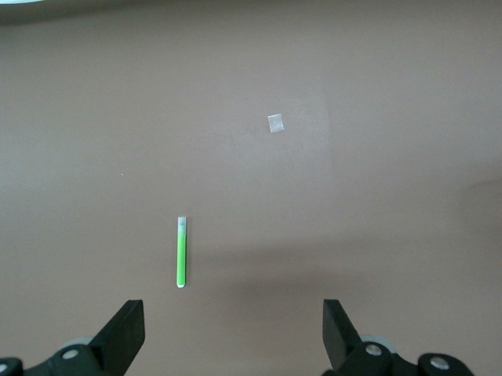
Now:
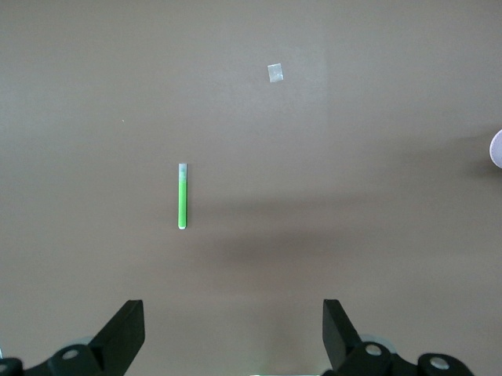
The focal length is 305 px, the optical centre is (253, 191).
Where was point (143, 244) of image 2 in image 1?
hidden
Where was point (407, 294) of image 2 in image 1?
hidden
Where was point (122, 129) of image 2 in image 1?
[121, 183]
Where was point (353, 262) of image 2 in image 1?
[369, 322]
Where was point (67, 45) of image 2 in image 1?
[71, 104]
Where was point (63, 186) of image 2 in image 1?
[58, 243]
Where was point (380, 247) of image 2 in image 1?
[399, 305]
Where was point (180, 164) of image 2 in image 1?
[180, 218]
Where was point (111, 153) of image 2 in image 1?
[109, 207]
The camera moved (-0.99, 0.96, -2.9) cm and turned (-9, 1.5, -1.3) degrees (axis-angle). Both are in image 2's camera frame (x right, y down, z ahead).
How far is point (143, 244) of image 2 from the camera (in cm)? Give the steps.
Match in image 1: hidden, so can't triangulate
Estimated depth ~ 63.0 cm
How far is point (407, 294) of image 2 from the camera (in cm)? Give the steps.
Match in image 1: hidden, so can't triangulate
Estimated depth ~ 60.9 cm
